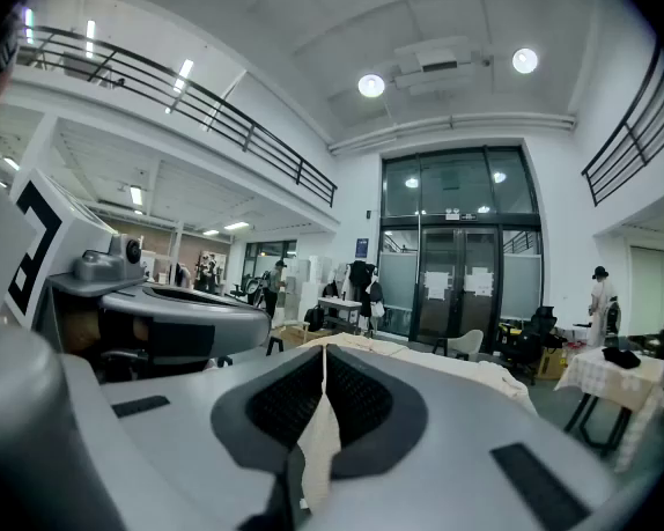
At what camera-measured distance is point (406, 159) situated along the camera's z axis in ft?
12.870

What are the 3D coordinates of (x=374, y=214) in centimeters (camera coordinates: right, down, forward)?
(97.8, -117.1, 388.5)

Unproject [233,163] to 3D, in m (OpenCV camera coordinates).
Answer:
(-1.422, -1.471, 2.094)

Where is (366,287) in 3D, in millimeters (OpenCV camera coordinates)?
(683, 442, 3448)

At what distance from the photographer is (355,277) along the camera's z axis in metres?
3.544

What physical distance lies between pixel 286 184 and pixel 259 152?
2.531 ft

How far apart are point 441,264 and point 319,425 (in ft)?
12.013

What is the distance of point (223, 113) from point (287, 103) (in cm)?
171.7

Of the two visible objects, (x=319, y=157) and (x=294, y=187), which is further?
(x=319, y=157)

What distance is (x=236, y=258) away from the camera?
554.5 cm

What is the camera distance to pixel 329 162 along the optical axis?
4363mm

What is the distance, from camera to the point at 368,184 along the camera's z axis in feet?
13.317

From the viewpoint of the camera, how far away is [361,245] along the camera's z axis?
397.8 centimetres

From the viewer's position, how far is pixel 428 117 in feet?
9.802

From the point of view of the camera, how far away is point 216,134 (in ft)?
6.443

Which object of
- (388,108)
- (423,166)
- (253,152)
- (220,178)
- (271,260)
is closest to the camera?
(220,178)

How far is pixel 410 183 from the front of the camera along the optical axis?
12.644ft

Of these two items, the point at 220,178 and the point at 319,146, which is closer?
the point at 220,178

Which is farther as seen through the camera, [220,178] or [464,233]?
[464,233]

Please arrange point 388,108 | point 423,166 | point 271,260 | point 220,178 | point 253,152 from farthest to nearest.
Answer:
point 271,260 > point 423,166 > point 388,108 > point 253,152 > point 220,178

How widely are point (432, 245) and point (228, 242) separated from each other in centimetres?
610.1

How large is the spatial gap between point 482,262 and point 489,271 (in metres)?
0.225

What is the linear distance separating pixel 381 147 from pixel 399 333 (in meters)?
4.592
